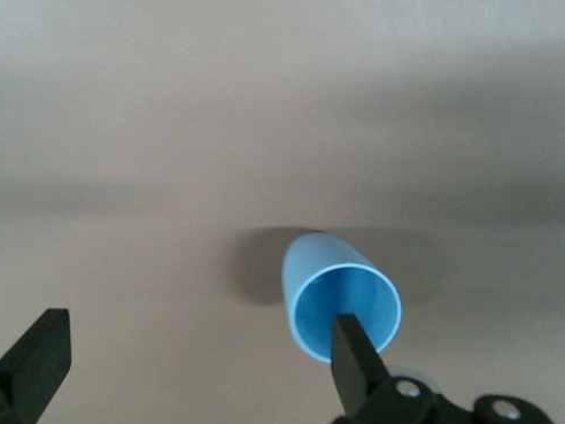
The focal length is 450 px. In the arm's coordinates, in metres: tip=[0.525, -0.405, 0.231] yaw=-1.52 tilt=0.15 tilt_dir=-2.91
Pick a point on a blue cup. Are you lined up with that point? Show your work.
Blue cup: at (339, 287)
Going straight down, the gripper lands at: (210, 177)
Offset right in the image: about 0.116 m
Offset up in the image: about -0.105 m
Image right, in the arm's axes = (cos(yaw), sin(yaw)) = (cos(-1.52), sin(-1.52)) = (0.051, -0.999)
Image up, in the arm's axes = (-sin(yaw), cos(yaw)) = (0.999, 0.051)
Move = offset right * image right + offset up * image up = 0.116 * (0.051, -0.999) + (-0.105) * (0.999, 0.051) = (-0.099, -0.121) m
Target = tip + move = (0.525, -0.405) + (-0.099, -0.121) = (0.426, -0.526) m
Distance to move = sqrt((-0.099)^2 + (-0.121)^2) = 0.156 m
Lined up (within 0.02 m)? 0.156 >= 0.02, so no
